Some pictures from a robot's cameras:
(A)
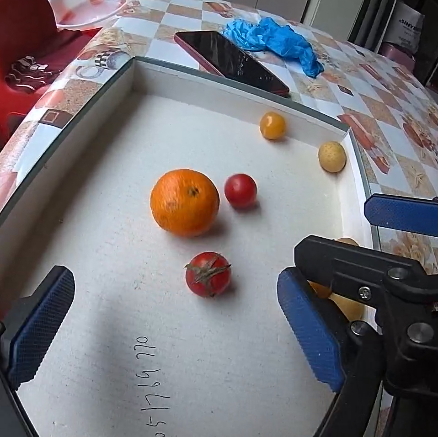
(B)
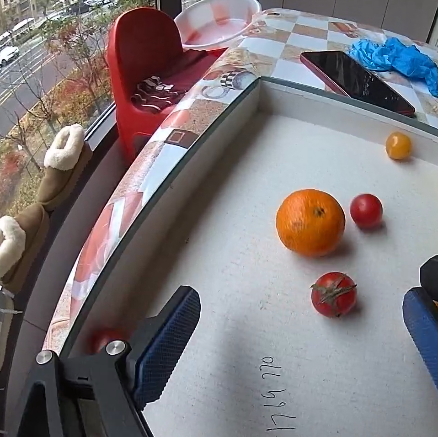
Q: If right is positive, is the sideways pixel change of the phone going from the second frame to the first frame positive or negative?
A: negative
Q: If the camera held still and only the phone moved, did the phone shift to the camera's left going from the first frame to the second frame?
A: no
